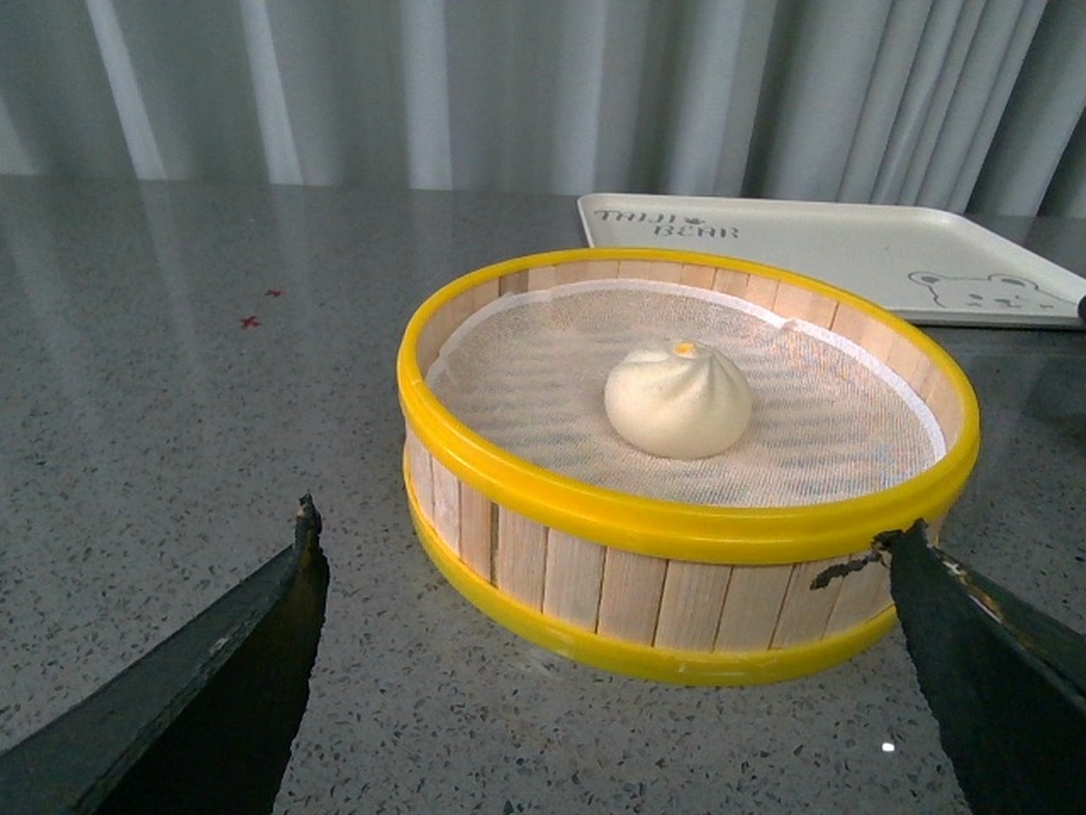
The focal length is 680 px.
The real-world width of the cream-white bun is close to 0.06 m.
Seen from the camera, of the yellow-rimmed wooden steamer basket and the cream-white bun the further one is the cream-white bun.
The straight-line distance between the cream-white bun near (x=679, y=399) and the yellow-rimmed wooden steamer basket near (x=679, y=588) is 0.09 m.
